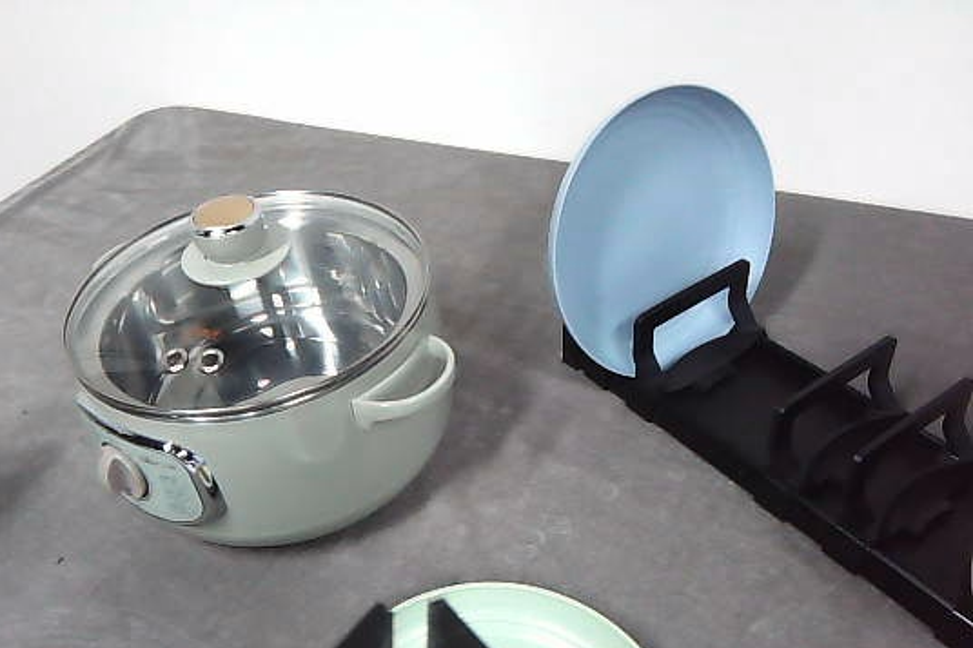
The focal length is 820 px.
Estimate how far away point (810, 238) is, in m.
0.725
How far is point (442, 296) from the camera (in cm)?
73.6
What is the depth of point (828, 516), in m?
0.491
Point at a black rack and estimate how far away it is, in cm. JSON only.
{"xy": [883, 507], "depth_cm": 49.4}
